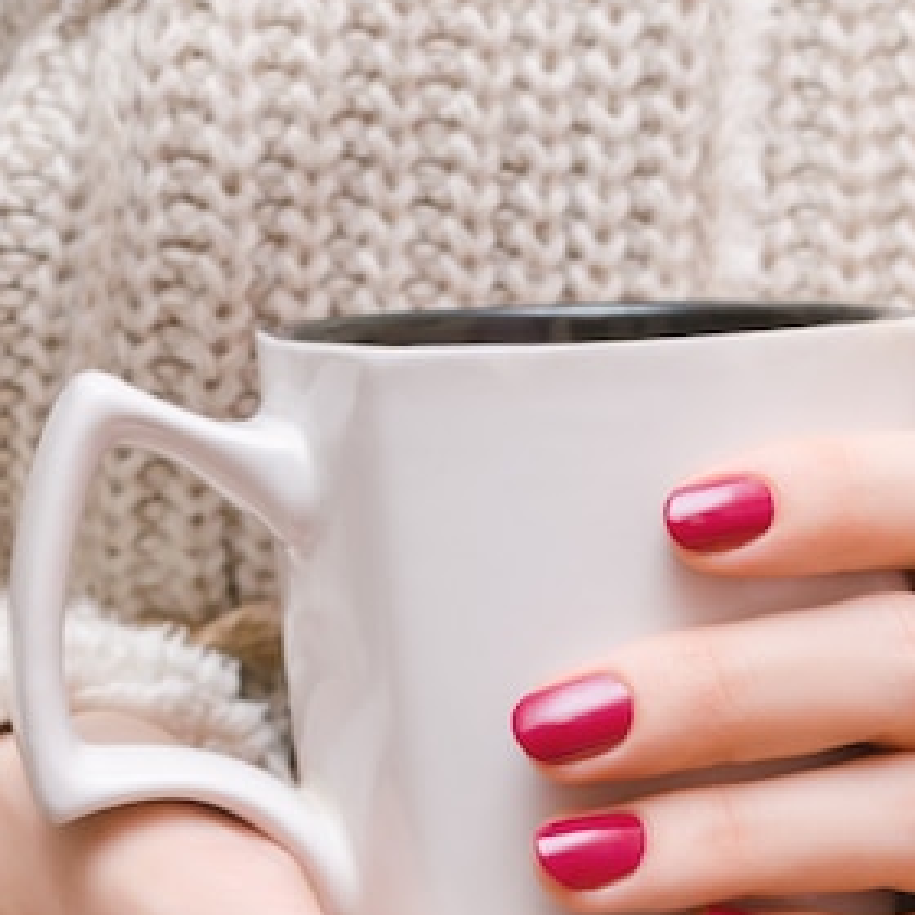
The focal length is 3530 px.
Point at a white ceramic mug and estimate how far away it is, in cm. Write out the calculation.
Pixel: (465, 615)
Edge pixels: (334, 910), (609, 308)
Size in the image = √((609 - 334)² + (910 - 308)²) = 662 px
Physical size ≈ 8.5 cm
Distance from the camera = focal length · physical size / size in the image = 3530 · 8.5 / 662 = 45.3 cm
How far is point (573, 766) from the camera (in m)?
0.447
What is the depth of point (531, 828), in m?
0.455
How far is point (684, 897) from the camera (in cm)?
45.0
